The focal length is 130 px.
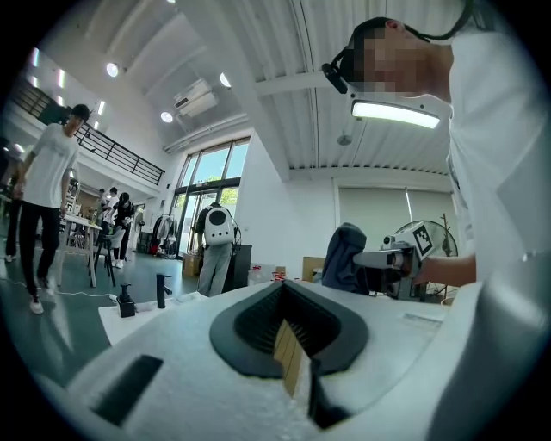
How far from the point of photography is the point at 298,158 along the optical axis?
2.528 metres

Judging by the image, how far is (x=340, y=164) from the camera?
254.4cm

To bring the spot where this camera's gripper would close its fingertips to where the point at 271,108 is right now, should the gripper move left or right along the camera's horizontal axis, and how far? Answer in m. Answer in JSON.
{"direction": "left", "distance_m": 0.100}

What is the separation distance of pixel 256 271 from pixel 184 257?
195.8 cm

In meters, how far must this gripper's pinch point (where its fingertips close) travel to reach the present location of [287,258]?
2.602

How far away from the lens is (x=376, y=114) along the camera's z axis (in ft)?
3.333

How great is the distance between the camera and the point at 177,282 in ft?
6.070

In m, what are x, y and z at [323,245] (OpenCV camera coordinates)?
(0.891, 0.551, 2.461)

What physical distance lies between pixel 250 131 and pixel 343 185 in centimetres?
357.1

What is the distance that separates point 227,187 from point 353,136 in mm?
3513

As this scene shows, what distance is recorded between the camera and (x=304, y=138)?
1978mm

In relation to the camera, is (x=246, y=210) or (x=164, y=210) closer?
(x=246, y=210)

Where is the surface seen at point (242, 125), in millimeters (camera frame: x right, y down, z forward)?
(-1273, -3286, 3908)

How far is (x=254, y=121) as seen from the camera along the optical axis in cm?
144.7

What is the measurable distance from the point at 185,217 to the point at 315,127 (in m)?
4.742

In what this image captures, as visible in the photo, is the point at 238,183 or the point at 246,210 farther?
the point at 238,183

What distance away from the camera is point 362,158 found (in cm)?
222.7

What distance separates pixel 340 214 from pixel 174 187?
615.8 cm

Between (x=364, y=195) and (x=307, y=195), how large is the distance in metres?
1.325

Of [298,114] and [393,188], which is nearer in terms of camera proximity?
[298,114]

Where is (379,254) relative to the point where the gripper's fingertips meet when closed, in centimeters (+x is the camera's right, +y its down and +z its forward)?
(17.6, 1.3, 8.7)

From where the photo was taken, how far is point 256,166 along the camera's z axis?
10.981 feet

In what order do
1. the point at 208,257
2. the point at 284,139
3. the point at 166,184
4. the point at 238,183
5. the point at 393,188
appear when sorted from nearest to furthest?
the point at 208,257 < the point at 284,139 < the point at 393,188 < the point at 238,183 < the point at 166,184

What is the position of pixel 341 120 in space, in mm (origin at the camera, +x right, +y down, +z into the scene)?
(918, -1434, 1511)

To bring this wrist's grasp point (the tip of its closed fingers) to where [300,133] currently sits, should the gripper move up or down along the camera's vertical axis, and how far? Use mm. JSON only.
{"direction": "up", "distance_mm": 1447}

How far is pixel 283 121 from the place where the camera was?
5.452 feet

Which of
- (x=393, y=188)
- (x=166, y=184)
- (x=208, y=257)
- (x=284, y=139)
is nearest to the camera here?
(x=208, y=257)
